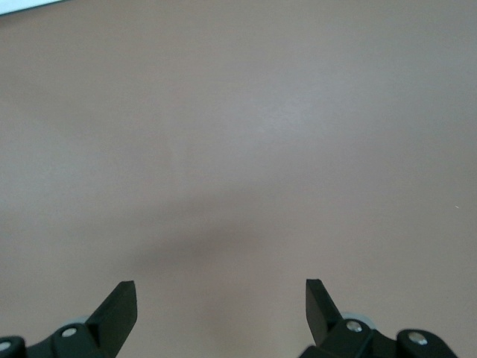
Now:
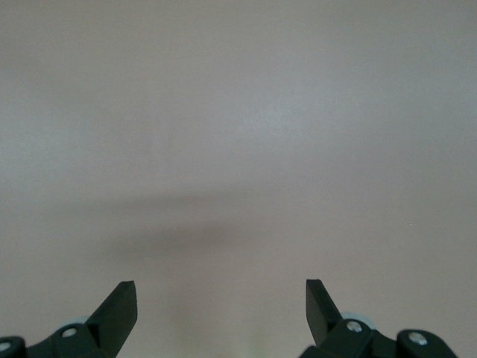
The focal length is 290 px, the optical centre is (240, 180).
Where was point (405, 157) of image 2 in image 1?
[441, 135]
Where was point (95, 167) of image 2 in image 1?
[116, 189]
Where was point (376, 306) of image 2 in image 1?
[429, 298]
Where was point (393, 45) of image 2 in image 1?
[413, 18]
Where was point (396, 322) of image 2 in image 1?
[455, 313]
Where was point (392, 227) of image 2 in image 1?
[436, 211]
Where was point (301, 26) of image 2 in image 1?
[310, 13]
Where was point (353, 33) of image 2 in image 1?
[367, 12]
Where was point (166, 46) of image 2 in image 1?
[173, 55]
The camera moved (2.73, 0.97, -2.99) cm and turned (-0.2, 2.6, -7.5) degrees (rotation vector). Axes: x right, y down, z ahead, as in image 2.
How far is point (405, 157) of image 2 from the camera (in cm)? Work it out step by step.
In image 1: (441, 135)
Lens distortion: small
Without the rotation = (441, 135) rotated by (0.2, -2.6, 7.5) degrees = (426, 160)
Disparity in x = 426 − 405 = 21 px
Pixels from centre = 426 − 240 = 186 px
Depth = (focal length × move right − pixels from centre × move ahead) / disparity = (290 × 2.73 − 186 × (-2.99)) / 21 = (791.7 − (-556.14)) / 21 = 1347.84 / 21 = 64.2 cm
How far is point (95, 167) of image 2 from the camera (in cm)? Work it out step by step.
In image 1: (116, 189)
Lens distortion: small
Without the rotation = (116, 189) rotated by (0.2, -2.6, 7.5) degrees = (100, 171)
Disparity in x = 100 − 95 = 5 px, too small to triangulate
Depth by eye ≈ 64.1 cm
